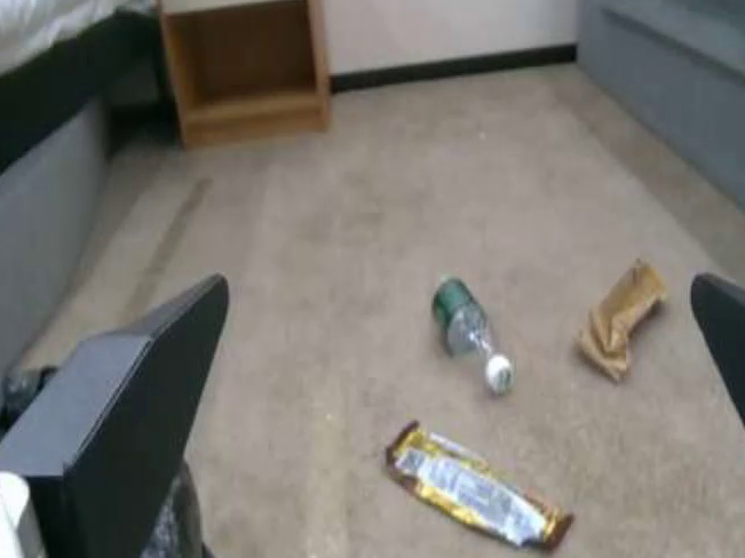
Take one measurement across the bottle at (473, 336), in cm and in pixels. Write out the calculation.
True span: about 6.5 cm
Edge pixels: (448, 350), (490, 328)
Apparent span = sqrt((490 - 448)^2 + (350 - 328)^2) = 47 px
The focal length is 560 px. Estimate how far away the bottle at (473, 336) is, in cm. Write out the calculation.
Distance from the camera = focal length * true span / apparent span = 560 * 6.5 / 47 = 77.4 cm
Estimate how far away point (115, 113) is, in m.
1.757
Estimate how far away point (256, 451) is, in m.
0.672
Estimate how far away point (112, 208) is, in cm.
128.0
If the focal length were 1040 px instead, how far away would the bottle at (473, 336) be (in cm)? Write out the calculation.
Distance from the camera = focal length * true span / apparent span = 1040 * 6.5 / 47 = 143.8 cm
